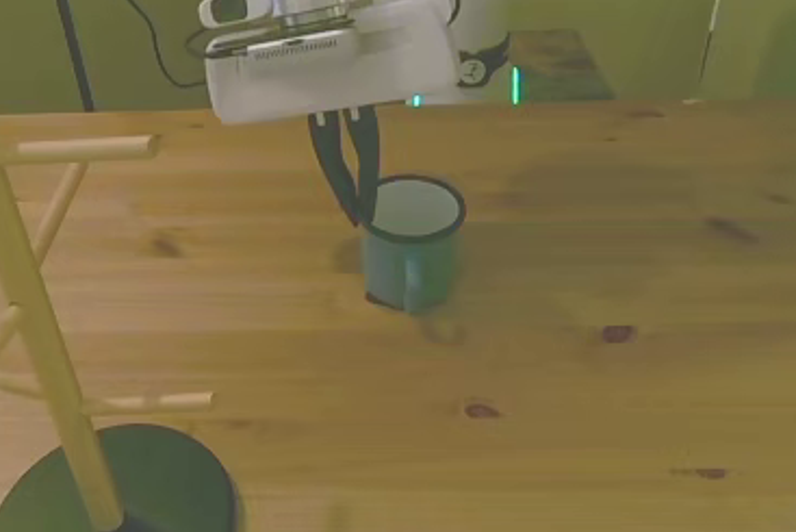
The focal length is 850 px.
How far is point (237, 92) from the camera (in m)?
0.68
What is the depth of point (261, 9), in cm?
62.9
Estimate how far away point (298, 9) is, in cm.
61.6
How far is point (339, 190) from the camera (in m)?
0.69
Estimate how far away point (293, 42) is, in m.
0.65
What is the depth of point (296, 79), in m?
0.66
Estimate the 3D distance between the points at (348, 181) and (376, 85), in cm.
8.6
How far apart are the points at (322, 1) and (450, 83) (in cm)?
11.2
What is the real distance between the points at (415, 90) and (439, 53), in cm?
3.4
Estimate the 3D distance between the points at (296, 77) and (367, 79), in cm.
5.7
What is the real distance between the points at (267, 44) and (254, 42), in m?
0.01
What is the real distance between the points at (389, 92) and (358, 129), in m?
0.04
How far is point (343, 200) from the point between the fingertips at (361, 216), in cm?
2.3
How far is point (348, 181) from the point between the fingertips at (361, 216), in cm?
3.5
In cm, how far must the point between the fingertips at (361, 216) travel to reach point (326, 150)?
6.4
